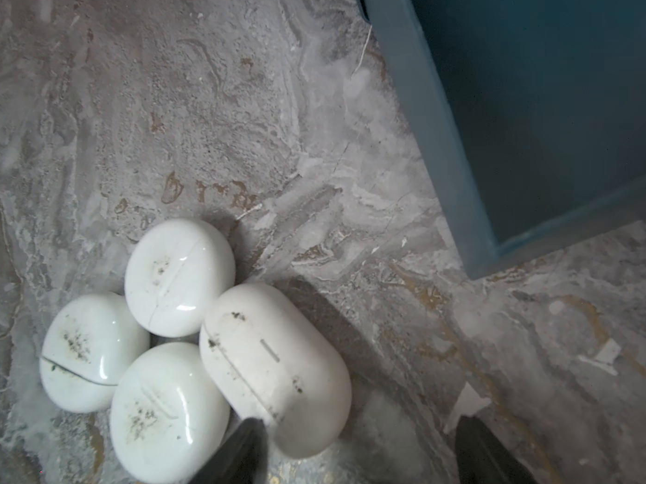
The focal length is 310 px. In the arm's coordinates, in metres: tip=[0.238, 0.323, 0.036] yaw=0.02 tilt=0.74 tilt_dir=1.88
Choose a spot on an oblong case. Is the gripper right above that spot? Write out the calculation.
Oblong case: pixel (273, 363)
Where the gripper would land: (381, 414)
Gap right in the picture: about -0.033 m
Gap up in the picture: about 0.019 m
Picture right, in the arm's axes = (cos(yaw), sin(yaw)) = (cos(0.02), sin(0.02)) = (1.000, 0.020)
Picture up, in the arm's axes = (-sin(yaw), cos(yaw)) = (-0.020, 1.000)
Move = gap right * picture right + gap up * picture up = -0.033 * (1.000, 0.020) + 0.019 * (-0.020, 1.000) = (-0.033, 0.018) m
Target = tip + move = (0.238, 0.323) + (-0.033, 0.018) = (0.205, 0.341) m
Length of the move = sqrt((-0.033)^2 + 0.018^2) = 0.038 m
Lined up (within 0.02 m)? 0.038 >= 0.02, so no
